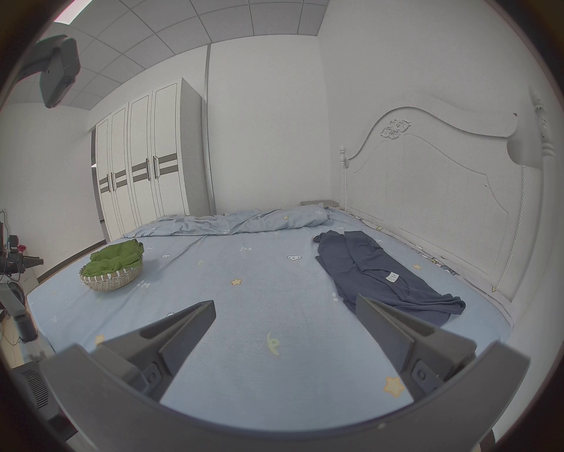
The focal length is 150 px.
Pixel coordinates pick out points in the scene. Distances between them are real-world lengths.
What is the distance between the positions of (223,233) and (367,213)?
3.128 ft

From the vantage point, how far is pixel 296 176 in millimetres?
1838

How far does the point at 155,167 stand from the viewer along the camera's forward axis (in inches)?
49.42

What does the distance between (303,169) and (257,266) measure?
159.1cm

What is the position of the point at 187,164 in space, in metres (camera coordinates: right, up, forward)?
(-0.977, 0.645, 1.369)

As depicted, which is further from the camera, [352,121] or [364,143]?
[352,121]

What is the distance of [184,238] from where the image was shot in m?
0.844

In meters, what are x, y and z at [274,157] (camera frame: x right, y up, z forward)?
(-0.082, 0.849, 1.771)

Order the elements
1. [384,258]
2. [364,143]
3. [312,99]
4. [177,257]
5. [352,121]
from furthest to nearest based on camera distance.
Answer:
[312,99] → [352,121] → [364,143] → [177,257] → [384,258]

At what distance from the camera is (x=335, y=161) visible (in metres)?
1.606

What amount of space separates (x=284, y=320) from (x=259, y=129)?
196.9 cm

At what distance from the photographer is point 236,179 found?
1835 mm

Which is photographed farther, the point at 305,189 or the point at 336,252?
the point at 305,189

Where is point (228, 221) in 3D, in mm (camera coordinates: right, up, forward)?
(-348, 38, 966)

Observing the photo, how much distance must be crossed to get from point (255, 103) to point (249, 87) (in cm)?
25.2

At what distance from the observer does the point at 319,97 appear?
5.057 ft

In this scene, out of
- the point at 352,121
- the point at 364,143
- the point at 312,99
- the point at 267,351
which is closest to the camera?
the point at 267,351

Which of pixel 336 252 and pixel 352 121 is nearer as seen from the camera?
pixel 336 252

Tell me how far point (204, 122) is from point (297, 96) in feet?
4.023

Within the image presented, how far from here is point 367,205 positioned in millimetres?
963

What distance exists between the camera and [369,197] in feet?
3.001

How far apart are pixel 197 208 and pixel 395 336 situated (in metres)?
1.845

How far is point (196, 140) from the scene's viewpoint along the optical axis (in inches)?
59.96
